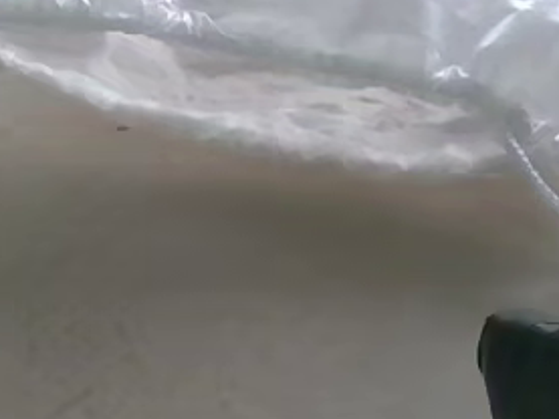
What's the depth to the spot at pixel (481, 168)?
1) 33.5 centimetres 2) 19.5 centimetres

2) 19.5 centimetres

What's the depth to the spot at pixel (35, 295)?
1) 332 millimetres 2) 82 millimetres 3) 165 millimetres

3) 165 millimetres

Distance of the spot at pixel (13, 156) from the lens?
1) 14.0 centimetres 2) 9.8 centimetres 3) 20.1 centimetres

3) 20.1 centimetres

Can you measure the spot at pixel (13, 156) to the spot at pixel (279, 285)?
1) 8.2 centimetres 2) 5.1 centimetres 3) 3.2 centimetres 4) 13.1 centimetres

1) 8.2 centimetres

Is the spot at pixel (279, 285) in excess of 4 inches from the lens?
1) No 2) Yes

2) Yes

